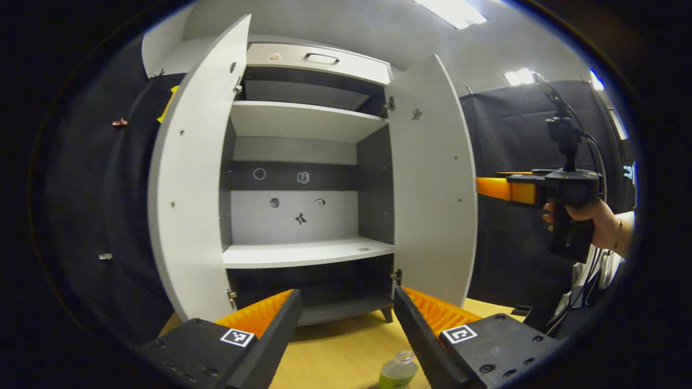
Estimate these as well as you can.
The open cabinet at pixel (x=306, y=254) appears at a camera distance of 504 mm.
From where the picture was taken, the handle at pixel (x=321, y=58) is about 487 mm away.
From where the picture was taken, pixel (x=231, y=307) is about 309 mm away.
